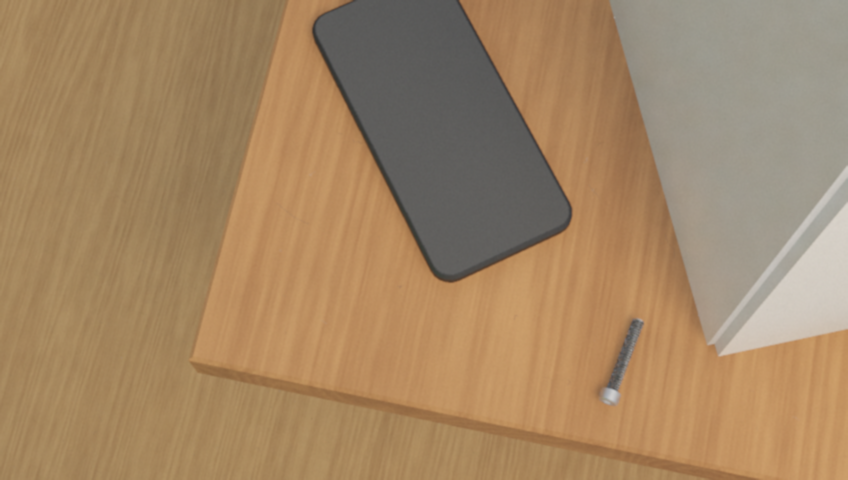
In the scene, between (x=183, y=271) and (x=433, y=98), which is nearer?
(x=433, y=98)

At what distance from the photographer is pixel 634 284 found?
64.3 cm

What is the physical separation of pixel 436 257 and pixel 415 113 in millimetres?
73

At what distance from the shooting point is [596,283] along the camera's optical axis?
64.4 centimetres

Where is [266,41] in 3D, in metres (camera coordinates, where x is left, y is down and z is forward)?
(0.165, -0.208, 1.449)

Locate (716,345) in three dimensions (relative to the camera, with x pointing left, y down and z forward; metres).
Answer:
(-0.134, 0.048, 0.632)

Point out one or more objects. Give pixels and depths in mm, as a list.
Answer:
- bolt [621,364]: 624 mm

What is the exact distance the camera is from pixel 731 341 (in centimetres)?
60.6

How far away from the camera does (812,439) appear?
620 millimetres

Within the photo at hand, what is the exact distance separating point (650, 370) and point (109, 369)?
822 millimetres

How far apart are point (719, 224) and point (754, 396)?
98 millimetres

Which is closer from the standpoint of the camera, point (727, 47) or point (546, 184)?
point (727, 47)

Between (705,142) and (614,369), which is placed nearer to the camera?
(705,142)

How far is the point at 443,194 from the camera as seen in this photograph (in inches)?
25.56

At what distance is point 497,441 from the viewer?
1.316 metres

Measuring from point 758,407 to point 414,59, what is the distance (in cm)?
23.0

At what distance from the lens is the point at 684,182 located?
61.5cm

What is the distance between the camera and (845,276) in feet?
1.746
